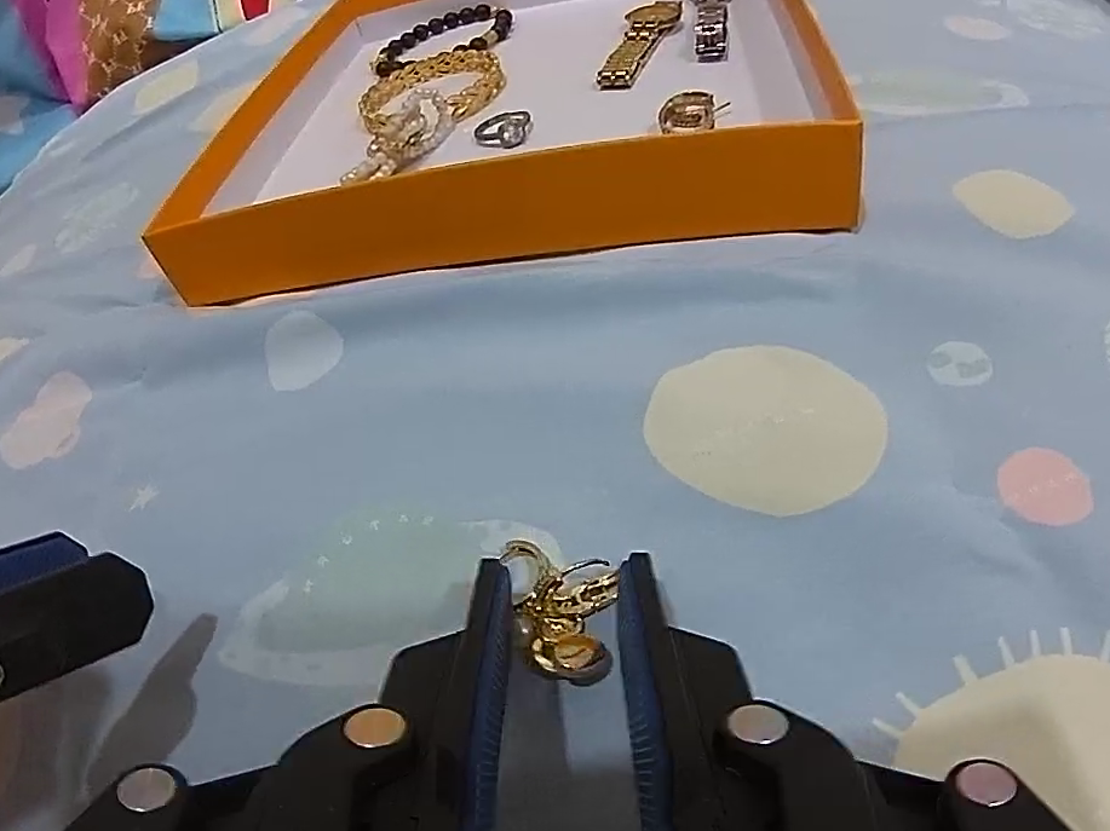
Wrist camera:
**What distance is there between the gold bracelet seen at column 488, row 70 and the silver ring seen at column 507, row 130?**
about 5.9 centimetres

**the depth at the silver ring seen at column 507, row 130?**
about 24.5 centimetres

